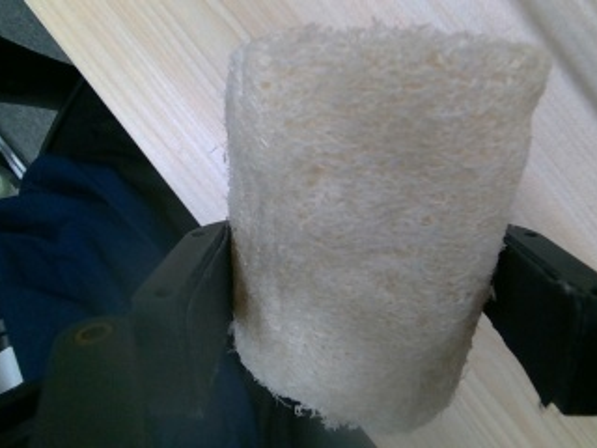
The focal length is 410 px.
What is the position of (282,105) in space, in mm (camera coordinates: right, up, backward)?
(-2, 19, -64)

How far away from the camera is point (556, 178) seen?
0.15m

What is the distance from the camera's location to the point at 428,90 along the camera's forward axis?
0.06m

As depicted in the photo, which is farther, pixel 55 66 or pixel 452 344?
pixel 55 66

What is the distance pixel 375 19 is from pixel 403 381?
0.14 m

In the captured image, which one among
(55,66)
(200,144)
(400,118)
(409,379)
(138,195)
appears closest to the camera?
(400,118)

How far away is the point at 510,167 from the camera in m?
0.07

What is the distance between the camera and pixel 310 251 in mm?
74

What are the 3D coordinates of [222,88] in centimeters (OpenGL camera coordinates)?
(-3.6, 6.5, -19.6)

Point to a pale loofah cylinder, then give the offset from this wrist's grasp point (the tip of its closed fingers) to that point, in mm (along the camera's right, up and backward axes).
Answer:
(375, 224), offset (-2, 6, 43)

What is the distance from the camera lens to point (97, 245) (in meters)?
0.30

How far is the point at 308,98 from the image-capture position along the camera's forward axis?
0.06m

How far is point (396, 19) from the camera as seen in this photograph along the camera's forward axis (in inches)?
6.30

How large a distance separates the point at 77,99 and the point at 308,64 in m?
0.45

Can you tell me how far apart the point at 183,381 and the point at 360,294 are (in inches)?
1.36

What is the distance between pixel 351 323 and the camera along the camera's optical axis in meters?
0.08

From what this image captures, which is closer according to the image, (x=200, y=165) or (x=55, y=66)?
(x=200, y=165)

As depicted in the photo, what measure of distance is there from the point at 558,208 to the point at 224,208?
152 millimetres
